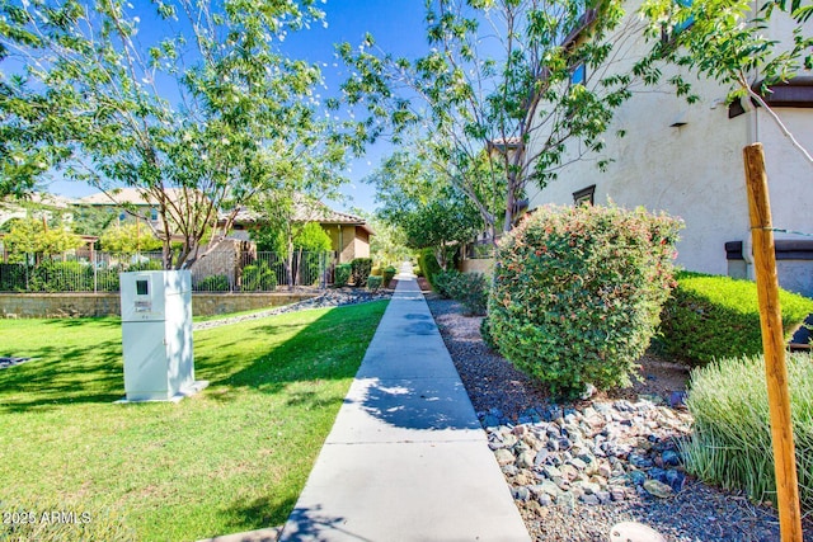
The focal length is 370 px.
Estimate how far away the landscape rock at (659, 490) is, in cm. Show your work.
Endpoints: (643, 483), (672, 495)
Physical span ≈ 23.8 cm
Span in the image = √((672 - 643)² + (495 - 483)²) = 31 px
Distance from the camera = focal length × physical span / span in the image = 370 × 23.8 / 31 = 284.1 cm
